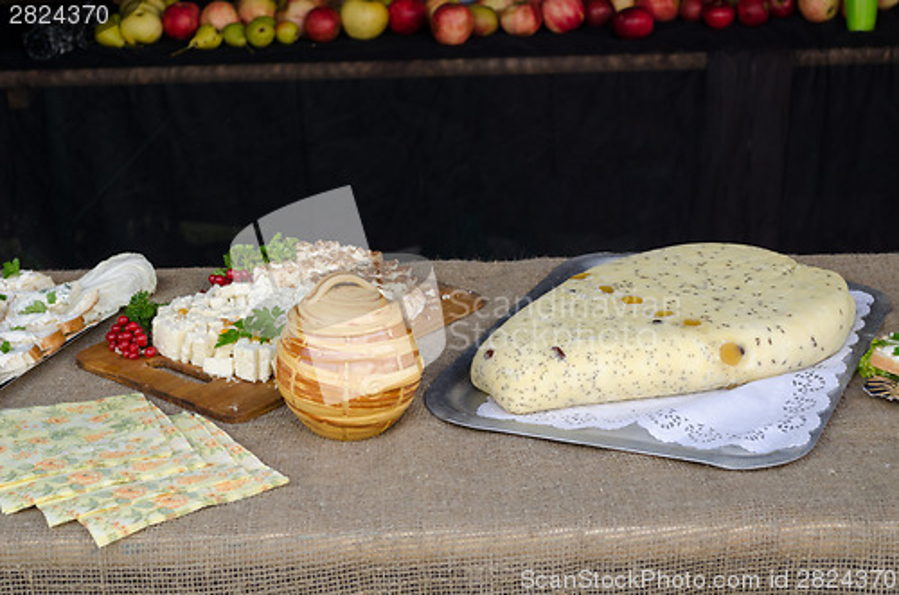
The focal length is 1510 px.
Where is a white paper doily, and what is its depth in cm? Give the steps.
Pixel: (720, 410)
Opposite edges: (479, 414), (838, 381)
Apparent size = √((838 − 479)² + (414 − 381)²) = 361 px
Actual size ≈ 33.2 cm
Distance = focal length × actual size / apparent size = 1510 × 33.2 / 361 = 138.9 cm
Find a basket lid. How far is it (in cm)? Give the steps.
Pixel: (340, 302)
Opposite edges: (299, 311), (380, 292)
Apparent size = √((380 − 299)² + (311 − 292)²) = 83 px
Actual size ≈ 7.4 cm
Distance = focal length × actual size / apparent size = 1510 × 7.4 / 83 = 134.6 cm
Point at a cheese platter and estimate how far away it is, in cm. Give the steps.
Pixel: (637, 434)
Opposite edges: (425, 401), (845, 387)
Apparent size = √((845 − 425)² + (401 − 387)²) = 420 px
Actual size ≈ 39.2 cm
Distance = focal length × actual size / apparent size = 1510 × 39.2 / 420 = 140.9 cm
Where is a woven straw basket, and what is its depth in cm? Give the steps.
Pixel: (347, 360)
Opposite edges: (338, 274), (356, 439)
Apparent size = √((356 − 338)² + (439 − 274)²) = 166 px
Actual size ≈ 14.8 cm
Distance = focal length × actual size / apparent size = 1510 × 14.8 / 166 = 134.6 cm
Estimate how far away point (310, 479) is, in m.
1.32
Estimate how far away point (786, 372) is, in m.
1.46
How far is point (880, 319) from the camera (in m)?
1.60
